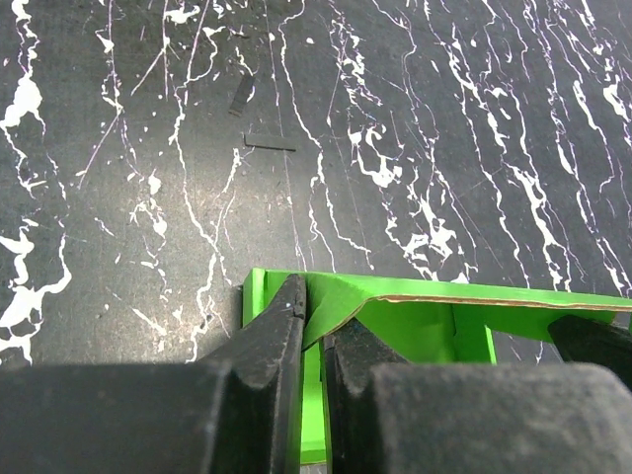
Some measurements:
<question>Work out how far point (68,179) is from the camera's viewpoint.</question>
<answer>Depth: 7.6 inches.</answer>
<question>Point (169,112) to point (271,177), how far?</question>
<answer>About 2.5 inches.</answer>
<question>Range to point (169,112)?</question>
<answer>Roughly 8.8 inches.</answer>
<question>how far apart point (296,132) and point (68,179)</question>
<answer>About 4.8 inches apart.</answer>
<question>I'd like the distance from the camera to point (296,132).</question>
<answer>Around 9.9 inches.</answer>
<question>How far back from the lens is point (210,138)?</question>
<answer>9.0 inches from the camera.</answer>
